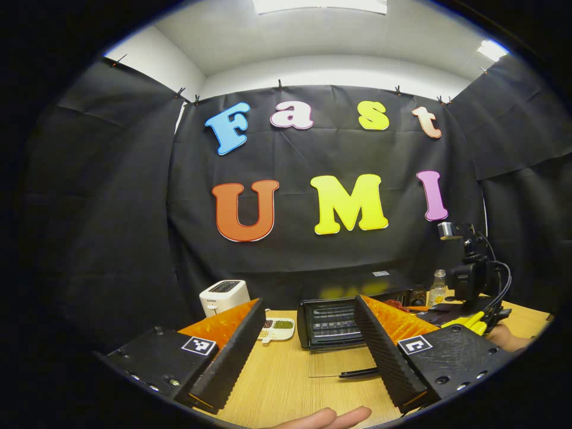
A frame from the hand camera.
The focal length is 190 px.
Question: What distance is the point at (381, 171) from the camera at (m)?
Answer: 0.794 m

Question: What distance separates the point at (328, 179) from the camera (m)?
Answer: 0.803 m

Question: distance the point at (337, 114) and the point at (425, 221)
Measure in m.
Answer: 0.759 m

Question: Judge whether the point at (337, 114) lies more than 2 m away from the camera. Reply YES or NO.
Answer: NO

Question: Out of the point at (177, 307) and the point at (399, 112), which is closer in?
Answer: The point at (177, 307)

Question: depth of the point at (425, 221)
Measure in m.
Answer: 0.716 m

